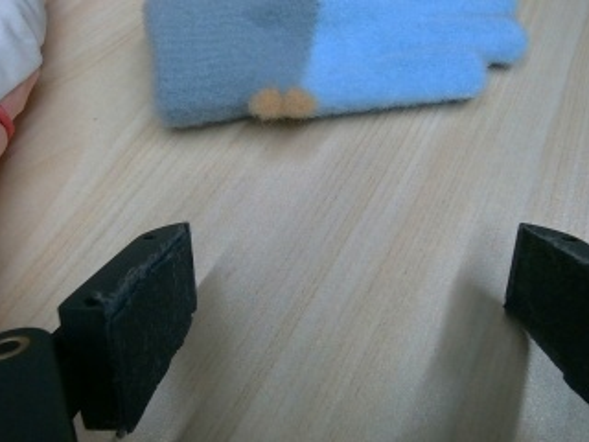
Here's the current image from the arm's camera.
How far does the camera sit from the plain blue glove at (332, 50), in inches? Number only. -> 5.2
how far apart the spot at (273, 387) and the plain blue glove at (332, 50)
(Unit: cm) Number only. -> 10.5
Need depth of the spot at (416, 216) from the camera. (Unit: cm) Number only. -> 11.3
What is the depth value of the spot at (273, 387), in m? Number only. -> 0.094
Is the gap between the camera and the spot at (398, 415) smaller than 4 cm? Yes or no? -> No
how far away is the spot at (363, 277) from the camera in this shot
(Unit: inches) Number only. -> 4.2
